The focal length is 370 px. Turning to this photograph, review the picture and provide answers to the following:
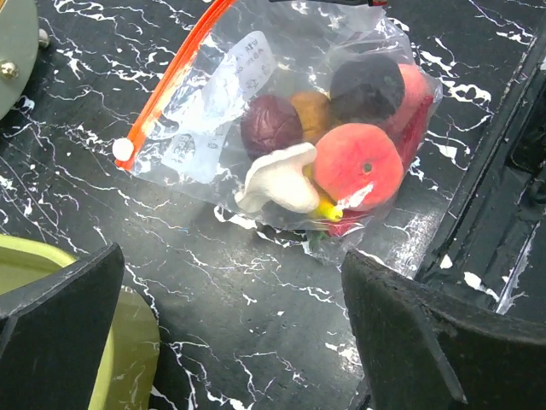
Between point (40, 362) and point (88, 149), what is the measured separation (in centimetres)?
40.0

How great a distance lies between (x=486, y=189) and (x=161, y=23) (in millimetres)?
437

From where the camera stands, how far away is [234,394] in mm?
354

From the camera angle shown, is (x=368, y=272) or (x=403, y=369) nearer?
(x=403, y=369)

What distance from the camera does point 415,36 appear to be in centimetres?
45.8

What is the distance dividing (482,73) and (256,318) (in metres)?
0.37

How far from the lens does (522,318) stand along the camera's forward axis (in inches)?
14.52

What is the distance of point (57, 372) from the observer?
9.1 cm

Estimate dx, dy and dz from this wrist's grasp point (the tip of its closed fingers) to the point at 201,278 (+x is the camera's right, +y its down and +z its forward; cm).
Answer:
(-5.8, 5.7, 23.7)

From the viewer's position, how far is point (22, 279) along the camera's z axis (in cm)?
36.6

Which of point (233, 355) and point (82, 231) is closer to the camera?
point (233, 355)

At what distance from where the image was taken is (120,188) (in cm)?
41.4

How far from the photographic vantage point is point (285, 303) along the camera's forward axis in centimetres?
37.7

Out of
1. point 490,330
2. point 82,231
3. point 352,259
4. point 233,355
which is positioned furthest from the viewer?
point 82,231

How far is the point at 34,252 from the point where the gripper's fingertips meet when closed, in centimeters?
15.8

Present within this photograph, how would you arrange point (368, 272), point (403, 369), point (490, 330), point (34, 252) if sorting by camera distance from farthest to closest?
point (34, 252) > point (368, 272) > point (403, 369) > point (490, 330)

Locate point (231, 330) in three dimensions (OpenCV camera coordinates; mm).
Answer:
(-42, 127, 371)

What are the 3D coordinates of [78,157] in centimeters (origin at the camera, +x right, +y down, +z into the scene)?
(-23.7, -5.8, 42.6)

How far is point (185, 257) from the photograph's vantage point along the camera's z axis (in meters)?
0.39

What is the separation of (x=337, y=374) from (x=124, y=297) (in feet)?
0.70

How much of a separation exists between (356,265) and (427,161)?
322 millimetres

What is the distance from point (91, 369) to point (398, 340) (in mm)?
94

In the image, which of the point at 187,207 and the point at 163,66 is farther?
the point at 163,66

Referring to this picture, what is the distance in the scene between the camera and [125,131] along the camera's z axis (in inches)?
17.10

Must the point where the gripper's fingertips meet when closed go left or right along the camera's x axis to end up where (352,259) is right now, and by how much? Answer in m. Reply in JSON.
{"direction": "right", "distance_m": 0.047}

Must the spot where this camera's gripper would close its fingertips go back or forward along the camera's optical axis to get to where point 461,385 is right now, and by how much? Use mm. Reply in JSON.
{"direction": "back", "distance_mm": 77}

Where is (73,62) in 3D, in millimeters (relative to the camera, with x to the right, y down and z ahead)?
(-264, -189, 464)
